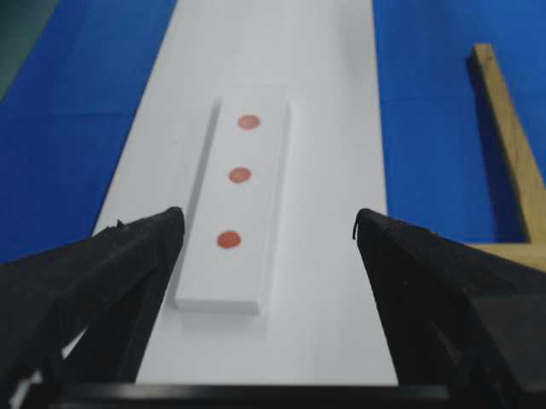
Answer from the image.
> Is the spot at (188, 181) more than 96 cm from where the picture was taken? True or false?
False.
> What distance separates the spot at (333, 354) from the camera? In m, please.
~0.325 m.
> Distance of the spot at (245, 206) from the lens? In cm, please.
~38.4 cm.
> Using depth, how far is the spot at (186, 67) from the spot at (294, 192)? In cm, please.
~20.2 cm.
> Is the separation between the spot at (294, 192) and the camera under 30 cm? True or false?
False.
